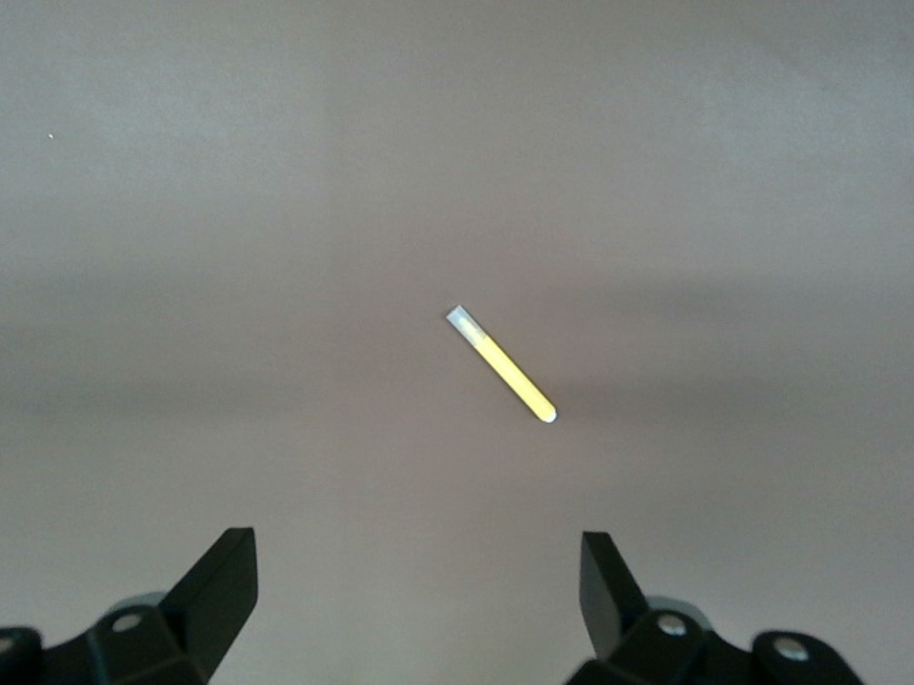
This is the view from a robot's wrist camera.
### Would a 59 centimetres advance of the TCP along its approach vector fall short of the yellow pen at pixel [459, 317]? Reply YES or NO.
NO

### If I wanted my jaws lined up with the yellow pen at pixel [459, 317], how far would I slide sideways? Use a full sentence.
With respect to the gripper tips, the lateral displacement of the yellow pen at pixel [459, 317] is 1.3 centimetres right.

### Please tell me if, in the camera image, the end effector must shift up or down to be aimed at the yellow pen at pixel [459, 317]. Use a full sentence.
Aiming the end effector at the yellow pen at pixel [459, 317] requires, in the camera image, a move up.

